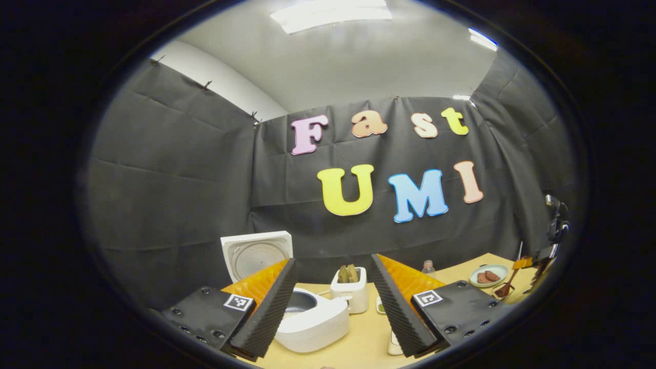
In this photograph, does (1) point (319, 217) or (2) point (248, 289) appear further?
(1) point (319, 217)

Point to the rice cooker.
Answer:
[310, 320]

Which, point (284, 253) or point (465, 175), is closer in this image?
point (284, 253)

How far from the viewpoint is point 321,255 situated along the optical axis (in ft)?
3.09

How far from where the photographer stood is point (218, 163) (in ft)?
2.98

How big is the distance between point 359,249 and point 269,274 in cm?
90.1

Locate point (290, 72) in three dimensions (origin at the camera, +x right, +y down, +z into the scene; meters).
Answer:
(-0.577, -1.975, 1.878)

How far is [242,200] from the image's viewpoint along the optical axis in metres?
1.07

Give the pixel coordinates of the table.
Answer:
(359, 343)

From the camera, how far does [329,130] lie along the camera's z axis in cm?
115.6

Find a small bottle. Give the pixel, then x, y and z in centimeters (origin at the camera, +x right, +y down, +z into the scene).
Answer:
[428, 267], at (34.2, 31.5, 41.8)

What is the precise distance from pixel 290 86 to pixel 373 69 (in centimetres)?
138.3

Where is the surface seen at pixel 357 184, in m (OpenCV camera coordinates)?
(0.181, -0.012, 0.997)

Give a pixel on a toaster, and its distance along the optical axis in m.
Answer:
(350,289), 0.493 m

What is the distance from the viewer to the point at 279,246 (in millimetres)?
541

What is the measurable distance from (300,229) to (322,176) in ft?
1.38

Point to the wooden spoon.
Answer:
[505, 289]

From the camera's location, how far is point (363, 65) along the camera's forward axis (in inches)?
68.02

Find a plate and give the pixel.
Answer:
(488, 275)

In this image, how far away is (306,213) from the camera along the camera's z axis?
102.8 cm

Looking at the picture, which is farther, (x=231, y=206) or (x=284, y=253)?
(x=231, y=206)

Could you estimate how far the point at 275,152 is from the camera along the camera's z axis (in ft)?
4.01
